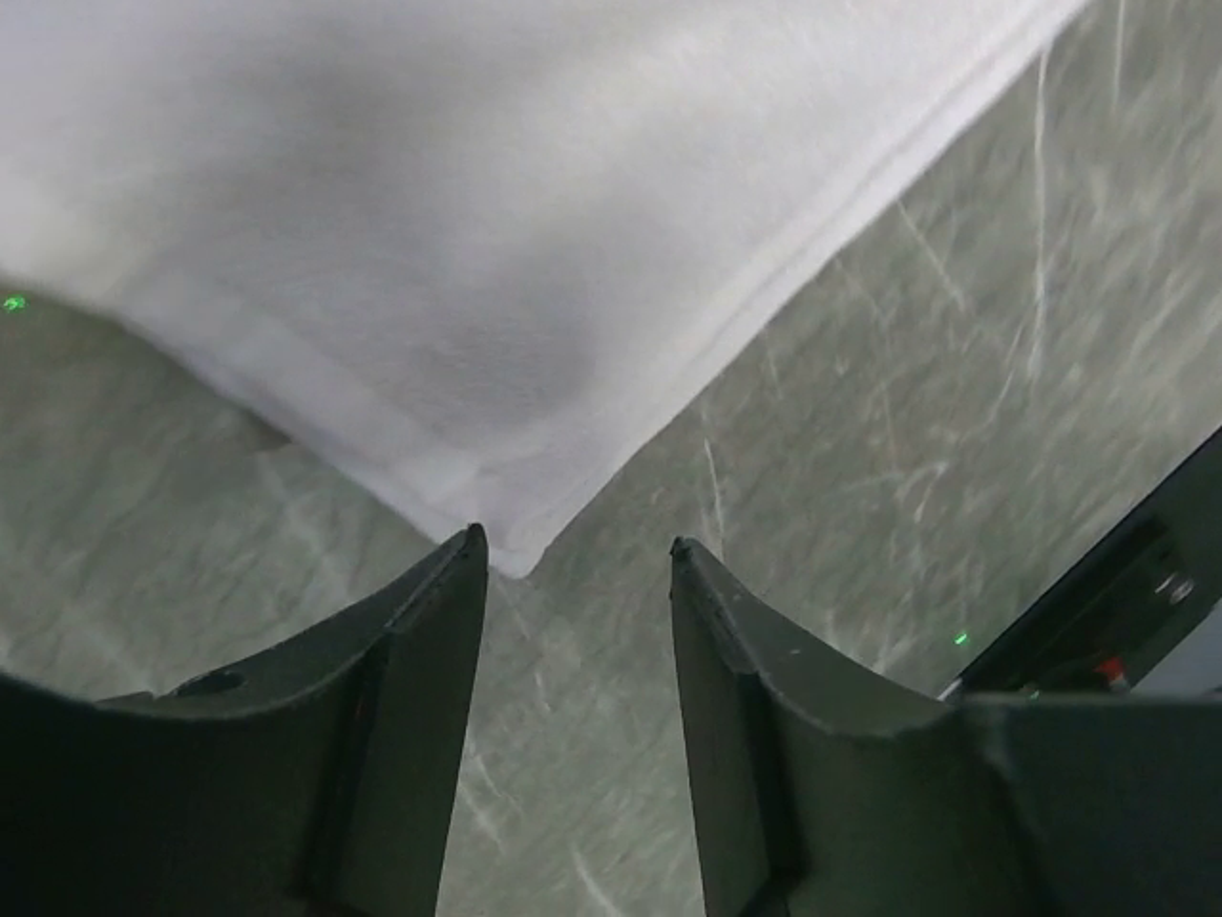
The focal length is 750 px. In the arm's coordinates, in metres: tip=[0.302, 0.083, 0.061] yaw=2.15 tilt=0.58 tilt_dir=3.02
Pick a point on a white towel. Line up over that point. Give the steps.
White towel: at (464, 237)
Spot straight below the gripper: (512, 454)
Offset right in the picture ≈ -0.009 m
Offset up in the picture ≈ 0.055 m
Picture right, in the arm's axes = (cos(yaw), sin(yaw)) = (cos(2.15), sin(2.15)) = (-0.547, 0.837)
Picture up, in the arm's axes = (-sin(yaw), cos(yaw)) = (-0.837, -0.547)
Move = offset right · picture right + offset up · picture up = -0.009 · (-0.547, 0.837) + 0.055 · (-0.837, -0.547) = (-0.041, -0.038) m
Target = tip + move = (0.302, 0.083) + (-0.041, -0.038) = (0.261, 0.045) m
Distance to move = √((-0.041)² + (-0.038)²) = 0.056 m
Lined up before moving (within 0.02 m)? 0.056 ≥ 0.02, so no
